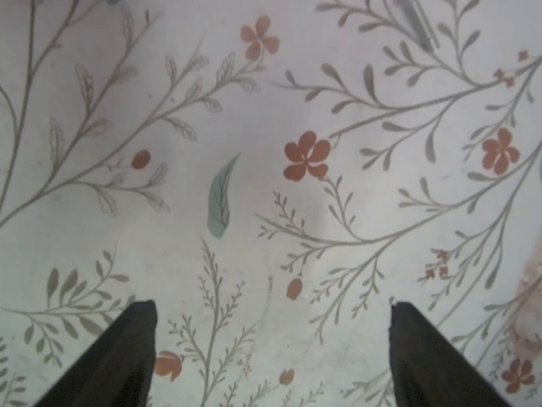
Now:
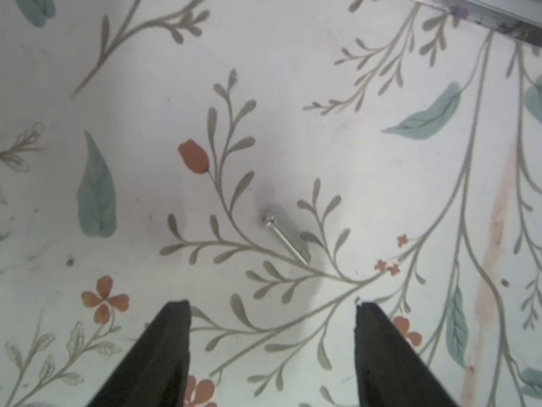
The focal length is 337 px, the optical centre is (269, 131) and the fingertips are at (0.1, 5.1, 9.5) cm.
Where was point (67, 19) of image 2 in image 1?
out of view
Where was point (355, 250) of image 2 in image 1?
[480, 53]
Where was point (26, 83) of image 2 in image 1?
out of view
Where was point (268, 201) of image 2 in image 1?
out of view
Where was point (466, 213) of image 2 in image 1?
out of view
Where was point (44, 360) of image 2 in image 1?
[194, 80]
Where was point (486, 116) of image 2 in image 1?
out of view
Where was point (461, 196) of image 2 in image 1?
out of view
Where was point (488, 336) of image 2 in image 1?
out of view
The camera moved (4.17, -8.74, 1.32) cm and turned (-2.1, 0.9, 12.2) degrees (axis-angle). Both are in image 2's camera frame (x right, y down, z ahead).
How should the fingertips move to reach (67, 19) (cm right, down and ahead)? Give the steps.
Same point in image 1: out of view, so can't triangulate
Depth ≈ 10.0 cm
Right of the camera ≈ -6.0 cm
Down from the camera ≈ -3.1 cm
From the fingertips = (right, down, depth) − fingertips = (-6.0, -3.1, 10.0) − (0.1, 5.1, 9.5) = (-6.1, -8.2, 0.5) cm
Between the fingers? no
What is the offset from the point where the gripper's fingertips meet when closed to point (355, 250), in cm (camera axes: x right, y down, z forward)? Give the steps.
Same point in image 1: (480, 53)
Lens distortion: small
With the camera's turn undone = (480, 53) rotated by (2.1, -0.9, -12.2) degrees = (453, -2)
Shift in y = -2 − 250 = -252 px
Pixels from centre = -2 − 131 = -133 px
Depth = (focal length × move down − pixels from centre × move ahead) / shift = (337 × (-8.74) − (-133) × 1.32) / (-252) = (-2945.38 − (-175.56)) / (-252) = -2769.82 / (-252) = 11.0 cm
Right of the camera ≈ 2.8 cm
Down from the camera ≈ 3.6 cm
From the fingertips = (right, down, depth) − fingertips = (2.8, 3.6, 11.0) − (0.1, 5.1, 9.5) = (2.7, -1.5, 1.5) cm
Between the fingers? no
